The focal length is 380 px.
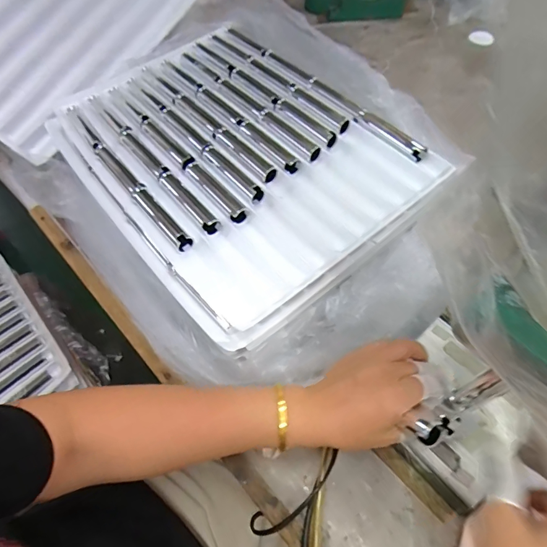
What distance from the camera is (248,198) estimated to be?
0.408 metres

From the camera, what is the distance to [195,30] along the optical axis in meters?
0.674

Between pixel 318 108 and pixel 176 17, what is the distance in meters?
0.383

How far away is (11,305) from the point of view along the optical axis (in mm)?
621

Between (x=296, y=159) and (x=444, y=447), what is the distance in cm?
31.9

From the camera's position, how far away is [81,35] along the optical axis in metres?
0.590

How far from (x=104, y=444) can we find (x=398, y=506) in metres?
0.271

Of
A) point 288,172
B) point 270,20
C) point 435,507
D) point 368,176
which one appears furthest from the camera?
point 270,20

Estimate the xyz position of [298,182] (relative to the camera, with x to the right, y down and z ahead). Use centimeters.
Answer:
(2.8, -10.2, 43.2)

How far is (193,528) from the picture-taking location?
16.16 inches

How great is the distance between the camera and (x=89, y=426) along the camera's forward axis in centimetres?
29.9

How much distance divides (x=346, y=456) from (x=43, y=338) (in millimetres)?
486

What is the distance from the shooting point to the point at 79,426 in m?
0.297

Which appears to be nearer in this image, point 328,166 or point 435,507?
point 435,507

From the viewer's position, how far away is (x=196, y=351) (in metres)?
0.402

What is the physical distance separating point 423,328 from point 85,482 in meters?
0.339

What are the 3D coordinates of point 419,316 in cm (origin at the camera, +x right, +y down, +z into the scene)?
(15.0, 4.4, 39.3)

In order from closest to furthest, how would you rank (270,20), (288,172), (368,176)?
(288,172)
(368,176)
(270,20)

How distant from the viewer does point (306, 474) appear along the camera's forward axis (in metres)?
0.376

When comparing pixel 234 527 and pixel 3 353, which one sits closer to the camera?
pixel 234 527

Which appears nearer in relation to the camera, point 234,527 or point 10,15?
point 234,527

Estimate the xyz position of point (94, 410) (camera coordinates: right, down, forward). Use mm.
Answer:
(-143, 110, 309)

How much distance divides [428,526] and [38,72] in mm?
795
